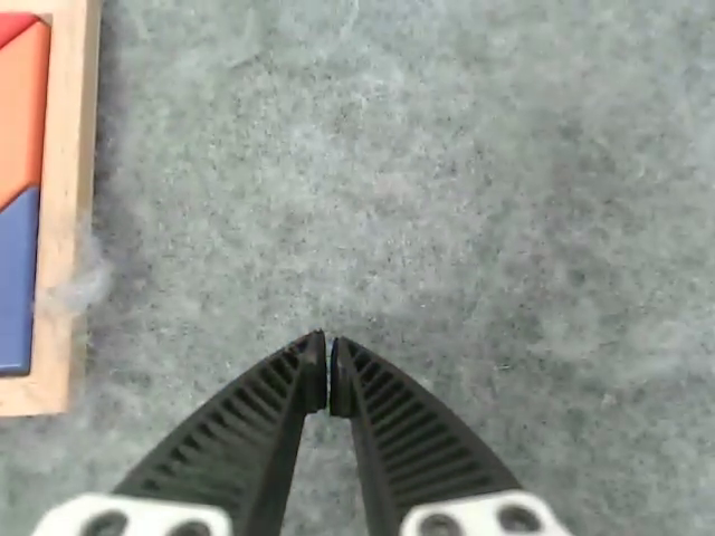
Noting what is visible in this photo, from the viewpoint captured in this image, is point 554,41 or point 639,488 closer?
point 639,488

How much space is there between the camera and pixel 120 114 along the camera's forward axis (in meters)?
0.15

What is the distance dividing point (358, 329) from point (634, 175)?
96mm

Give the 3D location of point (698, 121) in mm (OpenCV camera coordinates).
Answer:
(108, -44, 158)

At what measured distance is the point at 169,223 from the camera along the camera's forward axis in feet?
0.47

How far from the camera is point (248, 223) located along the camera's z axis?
0.478 feet

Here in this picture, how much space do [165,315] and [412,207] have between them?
0.08m

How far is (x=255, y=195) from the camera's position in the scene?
0.484 feet

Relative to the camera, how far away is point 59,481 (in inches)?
5.12

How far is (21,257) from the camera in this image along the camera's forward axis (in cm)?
13.2

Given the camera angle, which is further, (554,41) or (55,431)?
(554,41)

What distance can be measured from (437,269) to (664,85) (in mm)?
95

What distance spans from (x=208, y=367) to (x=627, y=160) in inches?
5.40

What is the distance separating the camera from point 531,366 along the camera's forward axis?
141 millimetres

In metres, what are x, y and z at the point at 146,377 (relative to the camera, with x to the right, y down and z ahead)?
(-0.055, 0.031, 0.136)

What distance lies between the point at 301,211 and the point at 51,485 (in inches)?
3.80

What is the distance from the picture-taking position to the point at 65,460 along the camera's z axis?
0.13 meters

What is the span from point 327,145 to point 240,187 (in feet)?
0.09

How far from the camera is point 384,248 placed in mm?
146

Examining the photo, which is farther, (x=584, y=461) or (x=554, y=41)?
(x=554, y=41)

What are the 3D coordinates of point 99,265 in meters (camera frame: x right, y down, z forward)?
(-0.069, 0.001, 0.140)
